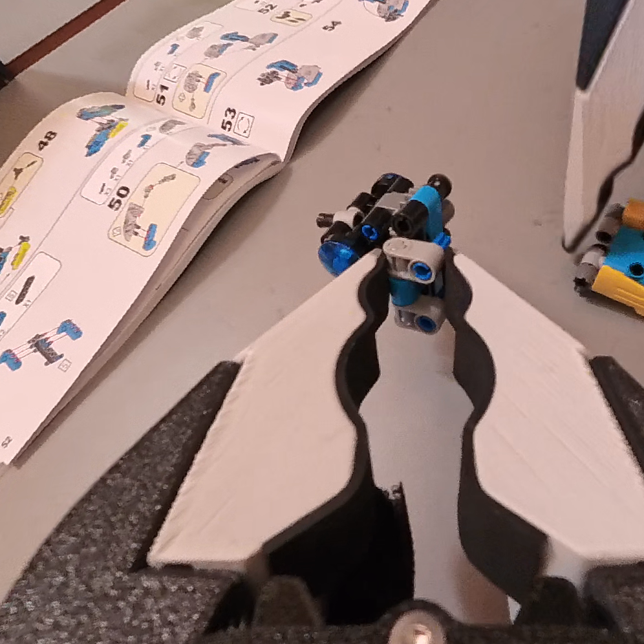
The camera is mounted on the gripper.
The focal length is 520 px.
So how far away from us is the grey tabletop located at (x=476, y=87) in this picture? Report lengths in centimeters.
=> 26.1 cm
So how far away from us is the small brick assembly located at (x=395, y=232) in this picture? Report lengths in centimeters.
=> 13.4 cm
So how far away from us is the open instruction booklet located at (x=127, y=195) in this picture? Report lengths in centimeters.
=> 26.1 cm
So how far away from us is the point at (x=328, y=75) in this picture? Report lengths in centimeters.
=> 27.9 cm
So how far away from us is the point at (x=279, y=387) in this picture? Report lengths in centimeters.
=> 9.1 cm
So how far away from us is the point at (x=515, y=360) in this picture? Report lengths in centimeters.
=> 9.0 cm
Note to self: check how much farther the point at (x=183, y=405) is from the camera than the point at (x=271, y=533). Report lengths in centimeters.
=> 2.2 cm
